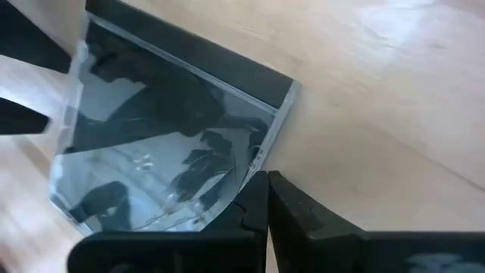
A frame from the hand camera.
For the fingertips to be even with the grey jewel case at [167, 144], the arm must advance 2.2 cm.
Centering the tool tip on the grey jewel case at [167, 144] calls for a sideways translation of 5.0 cm to the left.
